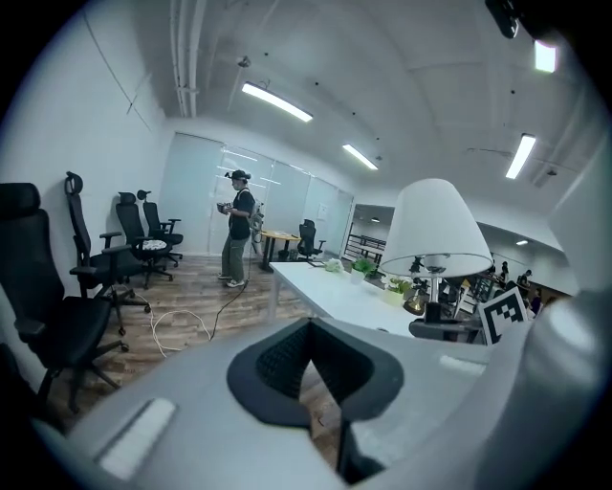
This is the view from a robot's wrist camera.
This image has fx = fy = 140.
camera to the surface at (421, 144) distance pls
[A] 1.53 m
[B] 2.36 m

B

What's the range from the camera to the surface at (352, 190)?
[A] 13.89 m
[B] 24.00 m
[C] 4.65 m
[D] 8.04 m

C

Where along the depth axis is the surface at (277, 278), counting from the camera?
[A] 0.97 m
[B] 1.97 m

A

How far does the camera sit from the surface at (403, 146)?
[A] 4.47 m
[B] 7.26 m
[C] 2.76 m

C

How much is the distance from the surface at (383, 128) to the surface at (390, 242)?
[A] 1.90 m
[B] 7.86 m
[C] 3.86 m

C

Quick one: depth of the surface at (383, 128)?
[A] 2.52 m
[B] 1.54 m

A

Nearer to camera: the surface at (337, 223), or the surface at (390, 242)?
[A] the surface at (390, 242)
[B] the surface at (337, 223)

A

